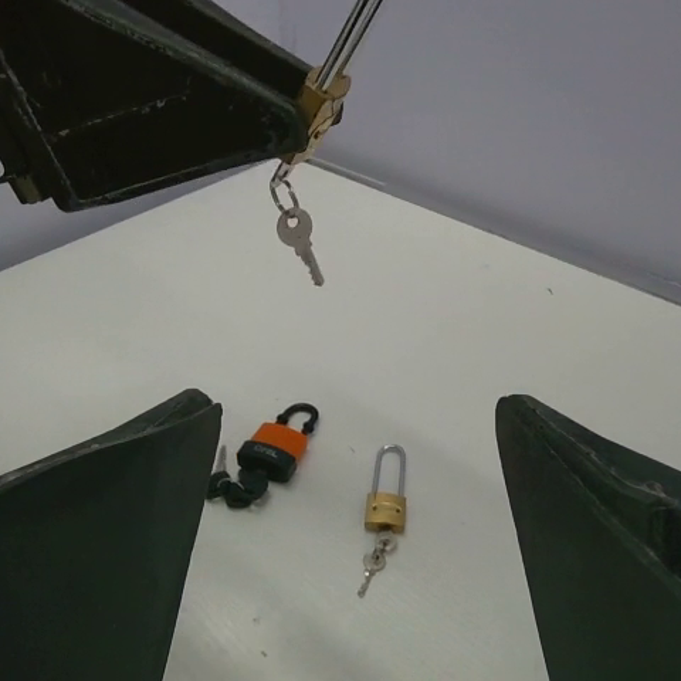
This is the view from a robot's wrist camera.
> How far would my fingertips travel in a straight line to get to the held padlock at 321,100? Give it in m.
~0.094m
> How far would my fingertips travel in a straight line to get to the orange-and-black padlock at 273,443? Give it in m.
~0.310m
